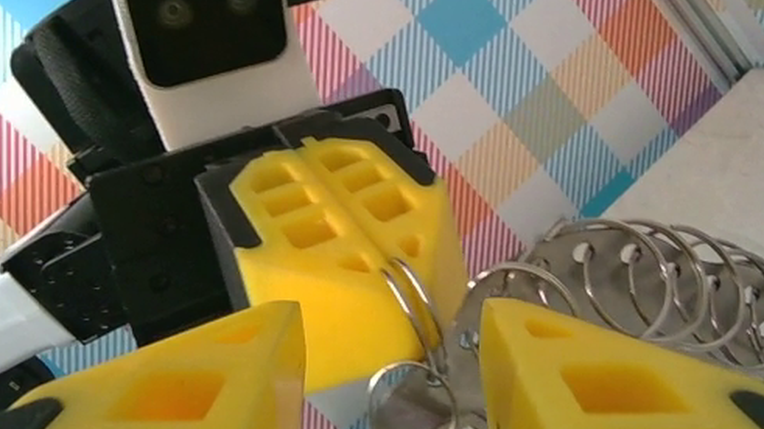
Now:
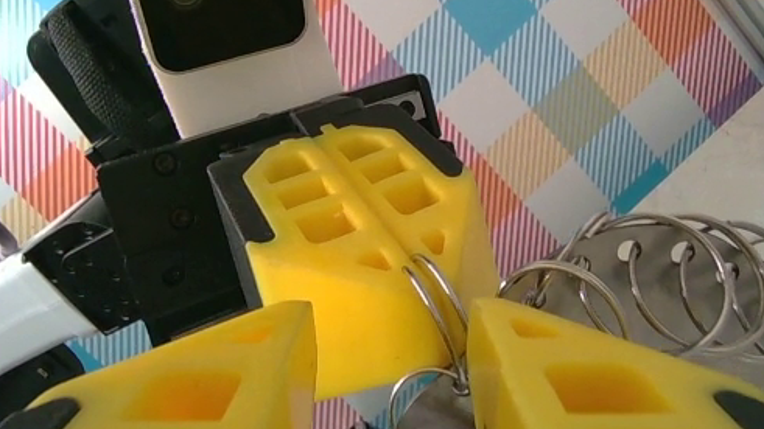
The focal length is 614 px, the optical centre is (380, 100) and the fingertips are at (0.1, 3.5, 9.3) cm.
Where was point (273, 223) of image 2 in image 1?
[259, 230]
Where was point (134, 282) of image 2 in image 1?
[121, 288]
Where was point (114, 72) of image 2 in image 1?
[98, 84]
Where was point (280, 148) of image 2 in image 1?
[264, 159]
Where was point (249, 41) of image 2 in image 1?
[234, 58]
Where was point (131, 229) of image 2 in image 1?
[119, 237]
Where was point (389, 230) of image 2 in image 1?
[368, 236]
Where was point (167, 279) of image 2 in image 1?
[154, 285]
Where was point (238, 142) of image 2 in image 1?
[223, 154]
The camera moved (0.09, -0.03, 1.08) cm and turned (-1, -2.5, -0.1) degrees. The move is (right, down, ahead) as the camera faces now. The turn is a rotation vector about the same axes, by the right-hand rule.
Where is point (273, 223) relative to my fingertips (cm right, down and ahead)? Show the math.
Match in image 1: (259, 230)
Lens distortion: too large to triangulate
Depth ≈ 12.2 cm
Right of the camera = (x - centre x) * depth / focal length = (273 - 380) * 12.2 / 614 = -2.1 cm
Down from the camera = (y - centre y) * depth / focal length = (223 - 100) * 12.2 / 614 = 2.4 cm
From the fingertips = (right, down, depth) - fingertips = (-2.1, 2.4, 12.2) - (0.1, 3.5, 9.3) = (-2.2, -1.1, 2.9) cm
Would the fingertips close on that exact spot? no
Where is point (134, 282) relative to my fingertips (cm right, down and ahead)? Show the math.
Match in image 1: (121, 288)
Lens distortion: small
Corrected for the turn = (121, 288) rotated by (1, 2.5, 0.1) degrees = (153, 273)
Disparity in x = 153 - 134 = 19 px
Pixels from centre = 153 - 380 = -227 px
Depth = (focal length * move right - pixels from centre * move ahead) / disparity = (614 * 0.09 - (-227) * 1.08) / 19 = (55.26 - (-245.16)) / 19 = 300.42 / 19 = 15.8 cm
Right of the camera = (x - centre x) * depth / focal length = (134 - 380) * 15.8 / 614 = -6.3 cm
Down from the camera = (y - centre y) * depth / focal length = (282 - 100) * 15.8 / 614 = 4.7 cm
From the fingertips = (right, down, depth) - fingertips = (-6.3, 4.7, 15.8) - (0.1, 3.5, 9.3) = (-6.4, 1.2, 6.5) cm
Would the fingertips close on that exact spot? no
